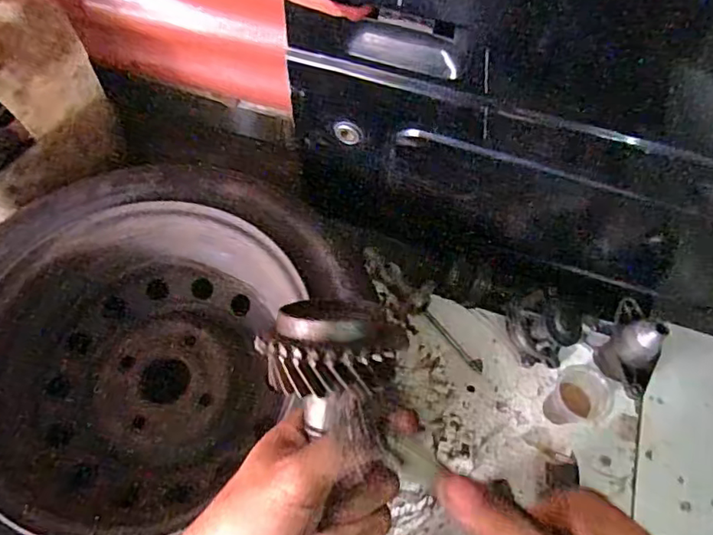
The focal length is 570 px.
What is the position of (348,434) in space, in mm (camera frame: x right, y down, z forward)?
(-3, 77, 262)

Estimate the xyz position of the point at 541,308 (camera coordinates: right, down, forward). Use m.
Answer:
(0.262, 0.058, 0.812)

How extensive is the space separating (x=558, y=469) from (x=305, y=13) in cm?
60.3

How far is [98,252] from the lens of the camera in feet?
2.355

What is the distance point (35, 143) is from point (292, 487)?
0.648 meters

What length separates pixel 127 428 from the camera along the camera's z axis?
2.273 feet

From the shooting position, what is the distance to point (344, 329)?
254mm

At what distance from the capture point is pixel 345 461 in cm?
25.9

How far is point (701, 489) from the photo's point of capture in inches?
28.74

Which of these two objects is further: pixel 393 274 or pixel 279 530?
pixel 393 274

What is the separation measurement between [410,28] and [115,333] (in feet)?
1.654

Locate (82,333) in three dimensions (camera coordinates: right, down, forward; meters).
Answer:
(-0.337, 0.082, 0.701)

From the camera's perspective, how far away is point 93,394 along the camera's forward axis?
27.01 inches

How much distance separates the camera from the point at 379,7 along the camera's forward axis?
55.4 centimetres

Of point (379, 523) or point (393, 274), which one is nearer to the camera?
point (379, 523)

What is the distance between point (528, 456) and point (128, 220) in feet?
1.978

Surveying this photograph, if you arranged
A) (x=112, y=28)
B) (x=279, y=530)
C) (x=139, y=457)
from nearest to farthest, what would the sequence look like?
(x=279, y=530) < (x=139, y=457) < (x=112, y=28)

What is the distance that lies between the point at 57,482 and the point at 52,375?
0.120m

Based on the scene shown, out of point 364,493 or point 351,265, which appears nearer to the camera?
point 364,493

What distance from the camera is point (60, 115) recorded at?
0.739 meters

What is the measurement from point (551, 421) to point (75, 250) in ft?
2.142

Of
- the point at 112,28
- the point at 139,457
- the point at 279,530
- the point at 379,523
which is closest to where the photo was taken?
the point at 279,530

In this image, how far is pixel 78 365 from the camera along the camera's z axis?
0.688 metres
